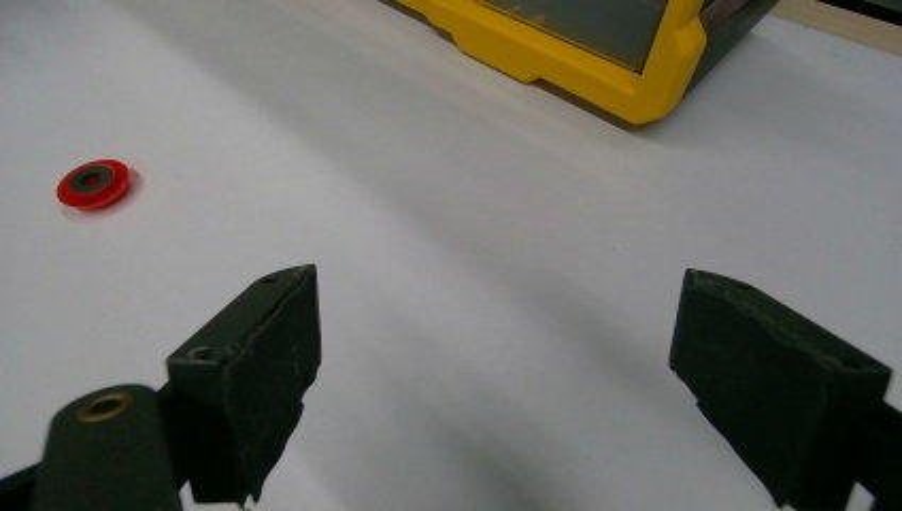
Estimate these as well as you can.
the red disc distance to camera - 205 millimetres
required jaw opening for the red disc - 30 millimetres
